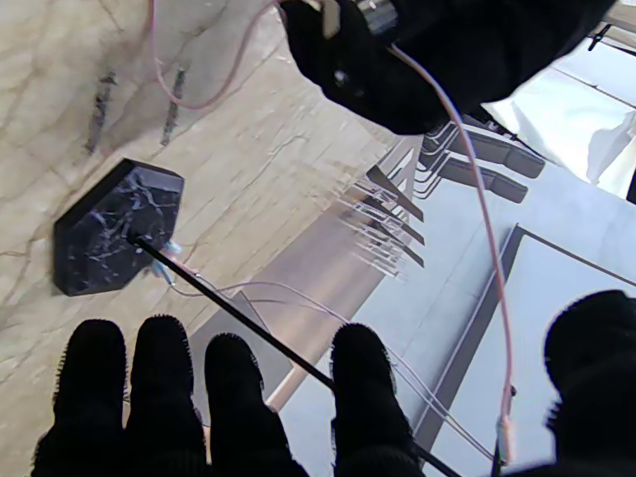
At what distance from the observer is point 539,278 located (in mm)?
941

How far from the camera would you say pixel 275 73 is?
33.4 centimetres

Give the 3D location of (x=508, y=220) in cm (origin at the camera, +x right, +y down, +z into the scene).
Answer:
(41.0, -3.9, 105.3)

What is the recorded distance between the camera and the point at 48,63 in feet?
0.55

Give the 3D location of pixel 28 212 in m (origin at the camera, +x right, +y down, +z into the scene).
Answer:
(-0.139, -0.013, 0.200)

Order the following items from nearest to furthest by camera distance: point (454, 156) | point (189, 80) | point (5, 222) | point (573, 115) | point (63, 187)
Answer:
point (5, 222) → point (63, 187) → point (189, 80) → point (454, 156) → point (573, 115)

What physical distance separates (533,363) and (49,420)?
2.330 ft

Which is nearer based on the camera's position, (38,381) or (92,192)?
(92,192)

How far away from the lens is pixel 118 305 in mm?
322

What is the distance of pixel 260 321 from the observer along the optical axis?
0.60 metres

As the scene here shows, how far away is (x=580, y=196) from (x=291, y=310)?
0.87m

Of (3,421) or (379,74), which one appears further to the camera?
(3,421)

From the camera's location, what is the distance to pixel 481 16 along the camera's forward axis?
177 mm

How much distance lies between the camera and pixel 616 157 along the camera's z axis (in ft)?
12.77

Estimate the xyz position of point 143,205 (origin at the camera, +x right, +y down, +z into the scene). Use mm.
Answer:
(-103, -20, 255)

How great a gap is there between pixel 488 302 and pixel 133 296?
63.6 cm

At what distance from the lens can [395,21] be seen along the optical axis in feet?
0.56

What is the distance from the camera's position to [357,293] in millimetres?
719

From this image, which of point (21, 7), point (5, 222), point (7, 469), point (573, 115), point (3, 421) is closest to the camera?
point (21, 7)

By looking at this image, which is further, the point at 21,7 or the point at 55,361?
the point at 55,361

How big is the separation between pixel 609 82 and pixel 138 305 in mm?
4745

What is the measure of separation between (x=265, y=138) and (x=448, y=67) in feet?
0.74

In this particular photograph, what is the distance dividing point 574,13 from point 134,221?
8.99 inches
